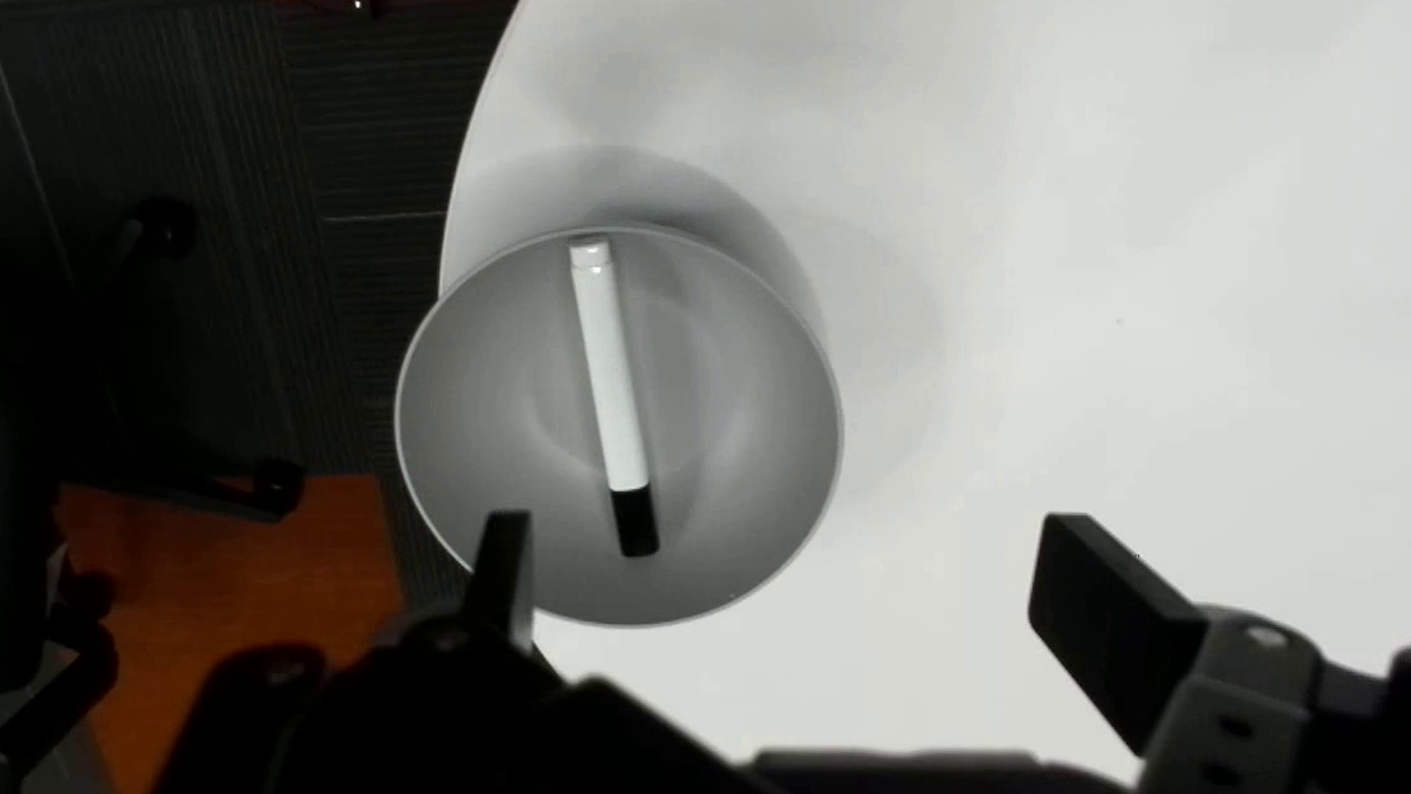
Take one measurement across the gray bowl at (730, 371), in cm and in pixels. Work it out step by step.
Real size ≈ 17.2 cm
Edge pixels: (426, 317), (811, 529)
Size in pixels = √((811 - 426)² + (529 - 317)²) = 440 px
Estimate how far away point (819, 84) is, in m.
0.354
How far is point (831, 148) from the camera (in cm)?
36.5
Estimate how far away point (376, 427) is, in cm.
126.4
